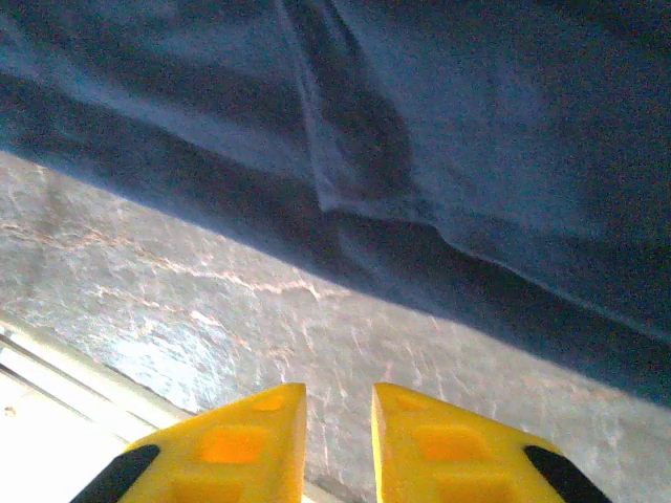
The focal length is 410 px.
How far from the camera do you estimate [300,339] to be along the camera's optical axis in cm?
17.2

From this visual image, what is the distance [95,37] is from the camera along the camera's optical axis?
15.2 centimetres

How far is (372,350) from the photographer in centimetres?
16.0

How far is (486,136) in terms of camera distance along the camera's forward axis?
0.382 ft

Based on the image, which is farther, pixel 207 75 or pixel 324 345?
pixel 324 345

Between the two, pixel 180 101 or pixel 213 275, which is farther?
pixel 213 275

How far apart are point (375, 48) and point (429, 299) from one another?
0.269ft

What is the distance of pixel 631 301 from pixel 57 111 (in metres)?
0.225

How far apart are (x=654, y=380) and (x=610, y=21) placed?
0.104 metres

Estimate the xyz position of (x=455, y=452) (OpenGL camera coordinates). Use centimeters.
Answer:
(2.1, -3.6, -7.2)

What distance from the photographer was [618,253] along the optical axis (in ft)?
0.379

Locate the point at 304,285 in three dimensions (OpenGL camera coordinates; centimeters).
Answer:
(-1.4, -1.5, -16.0)

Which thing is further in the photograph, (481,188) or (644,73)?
(481,188)

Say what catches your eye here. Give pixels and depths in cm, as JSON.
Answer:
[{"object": "navy hem", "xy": [461, 280], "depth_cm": 13.5}]

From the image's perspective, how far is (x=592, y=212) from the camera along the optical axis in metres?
0.114

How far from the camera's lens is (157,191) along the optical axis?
168 mm

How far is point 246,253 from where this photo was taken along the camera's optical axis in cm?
16.5

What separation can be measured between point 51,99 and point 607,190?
20.9cm
